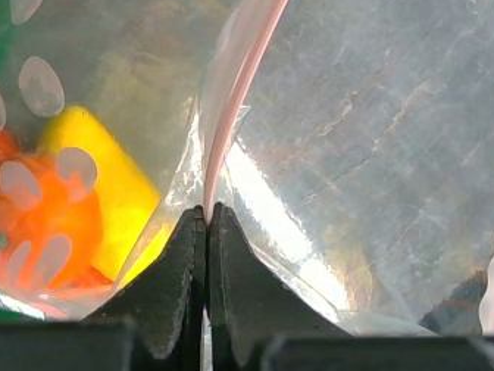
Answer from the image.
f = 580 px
1. Need to know if the spot at (46, 2) is further from the camera than the spot at (379, 199).
No
2. Need to know if the spot at (263, 64) is further from the camera than the spot at (187, 342).
Yes
3. Need to know if the spot at (449, 84) is further from the camera than the spot at (173, 8).
Yes
4. Range to the zip-top bag at pixel (384, 133)? In cm, please. Number only.
45.8
5. How far does the spot at (453, 35) lie from the point of view of this shot? In cm, please. Number only.
46.5
